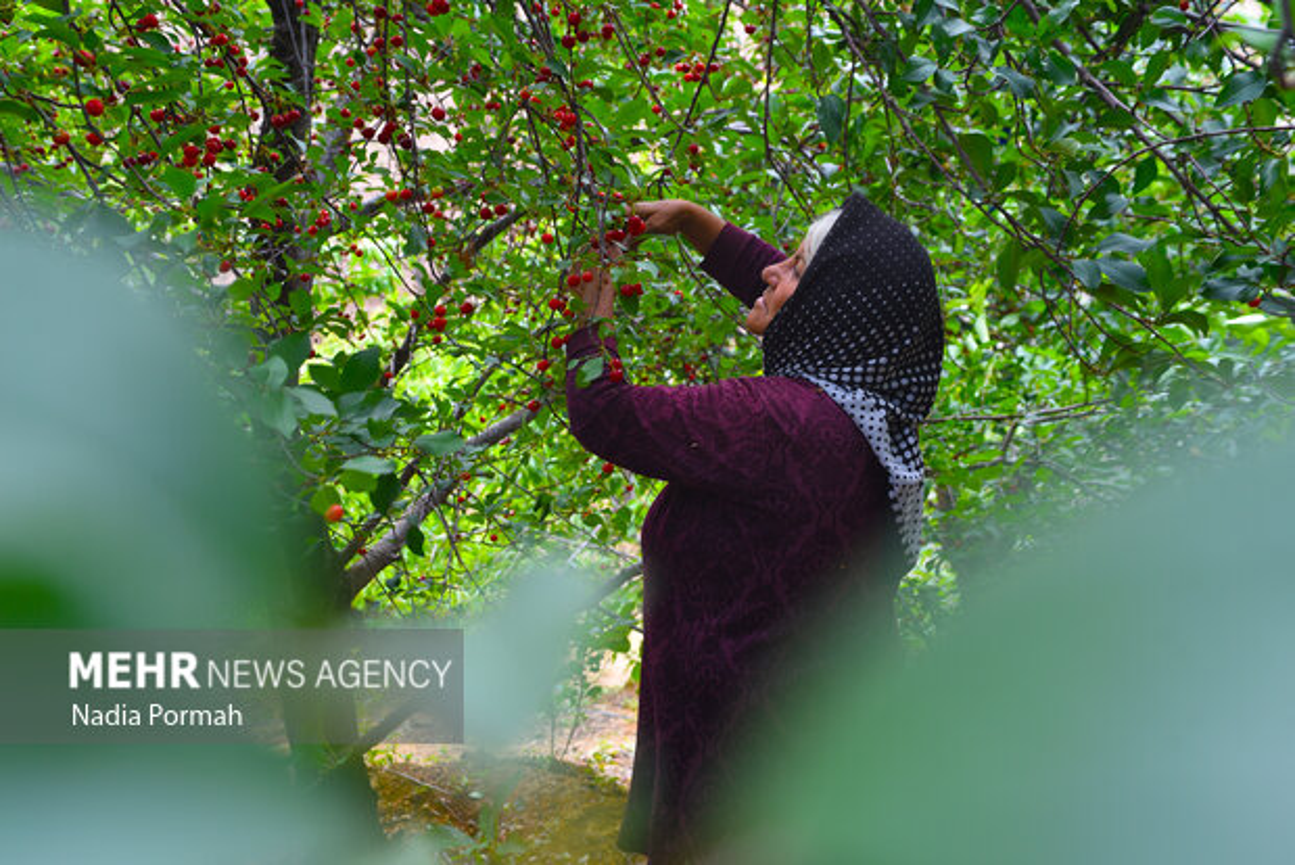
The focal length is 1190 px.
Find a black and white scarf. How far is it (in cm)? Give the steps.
Position in the image: (869, 343)
Endpoints: (844, 205), (911, 560)
Size in the image = √((911 − 844)² + (560 − 205)²) = 361 px
True size ≈ 50.0 cm
Depth = focal length × true size ÷ size in the image = 1190 × 50.0 ÷ 361 = 164.8 cm
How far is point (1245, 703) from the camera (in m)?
0.57
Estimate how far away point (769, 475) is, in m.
1.56
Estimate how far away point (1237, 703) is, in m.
0.57
